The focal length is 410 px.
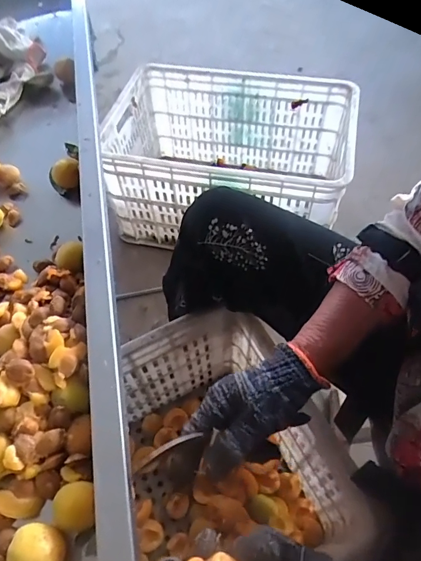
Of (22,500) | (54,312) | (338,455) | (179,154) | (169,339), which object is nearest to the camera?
(22,500)

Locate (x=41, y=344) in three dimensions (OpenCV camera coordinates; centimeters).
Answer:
(-16.4, 6.2, 39.4)

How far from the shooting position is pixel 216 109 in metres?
0.975

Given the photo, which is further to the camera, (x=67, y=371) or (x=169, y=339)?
(x=169, y=339)

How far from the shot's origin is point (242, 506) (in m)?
0.658

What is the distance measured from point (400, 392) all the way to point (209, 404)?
18.4cm

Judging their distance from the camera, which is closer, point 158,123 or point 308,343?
point 308,343

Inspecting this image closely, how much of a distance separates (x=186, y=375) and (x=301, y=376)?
395mm

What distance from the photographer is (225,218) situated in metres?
0.441

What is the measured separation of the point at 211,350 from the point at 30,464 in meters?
0.380

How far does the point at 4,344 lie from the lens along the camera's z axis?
1.358 ft

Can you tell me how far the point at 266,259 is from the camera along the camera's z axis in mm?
442

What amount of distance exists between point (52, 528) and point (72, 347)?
14.9 centimetres

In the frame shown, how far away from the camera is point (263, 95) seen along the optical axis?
3.053 ft

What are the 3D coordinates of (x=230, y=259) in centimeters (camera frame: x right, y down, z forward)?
(2.3, -2.4, 46.0)

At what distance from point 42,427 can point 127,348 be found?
212mm

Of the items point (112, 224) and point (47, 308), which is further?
point (112, 224)

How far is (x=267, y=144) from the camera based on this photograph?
1.047m

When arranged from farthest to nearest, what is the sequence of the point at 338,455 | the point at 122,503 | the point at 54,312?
the point at 338,455, the point at 54,312, the point at 122,503

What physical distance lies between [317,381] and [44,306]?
0.284 metres

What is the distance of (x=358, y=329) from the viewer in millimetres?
376

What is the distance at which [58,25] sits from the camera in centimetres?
83.4

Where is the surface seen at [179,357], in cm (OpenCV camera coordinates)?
(-5.0, 12.4, 65.4)
